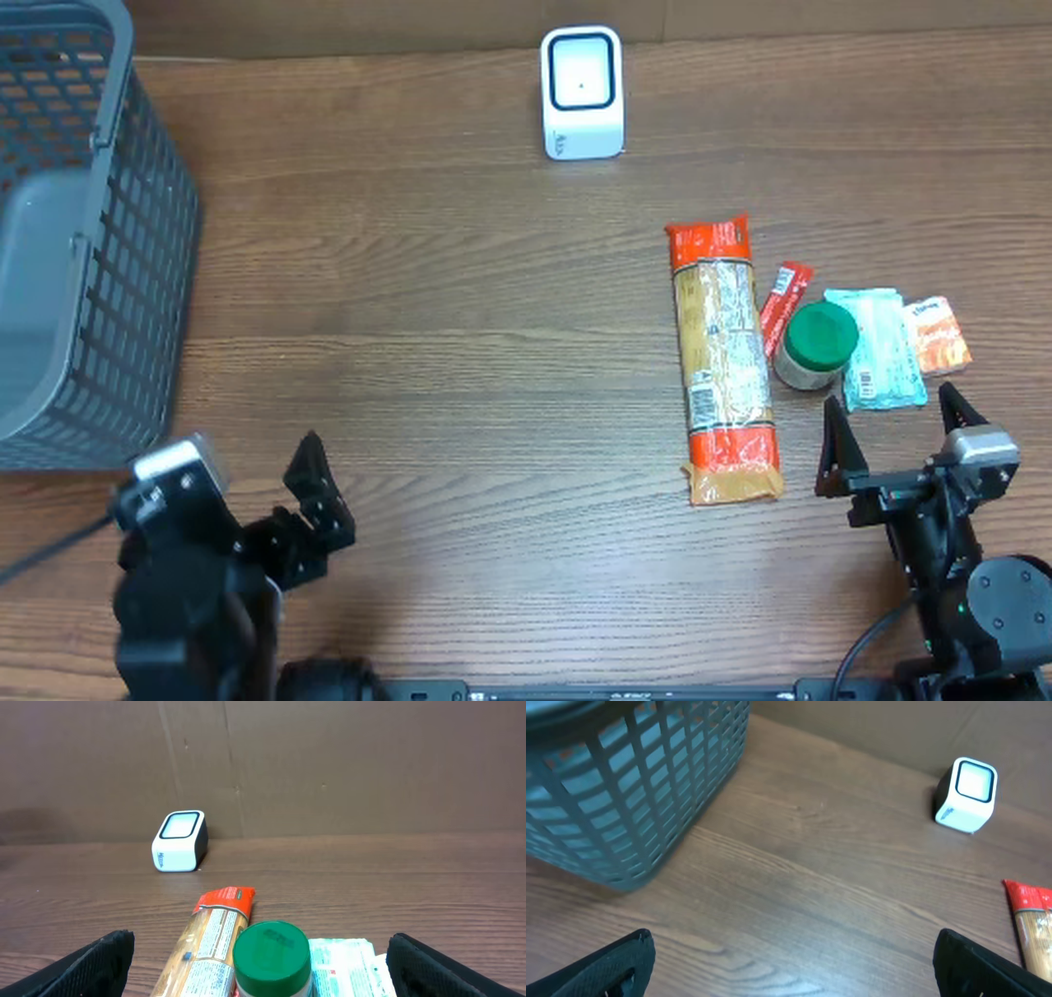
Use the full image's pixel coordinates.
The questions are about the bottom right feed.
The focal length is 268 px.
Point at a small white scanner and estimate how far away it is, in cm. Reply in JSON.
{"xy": [967, 794], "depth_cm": 50.2}
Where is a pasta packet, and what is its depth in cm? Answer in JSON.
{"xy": [1031, 923], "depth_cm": 40.5}
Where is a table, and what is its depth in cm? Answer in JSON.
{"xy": [797, 906], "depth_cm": 38.7}
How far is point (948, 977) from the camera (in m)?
0.082
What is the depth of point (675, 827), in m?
0.352
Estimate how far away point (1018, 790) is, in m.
0.599
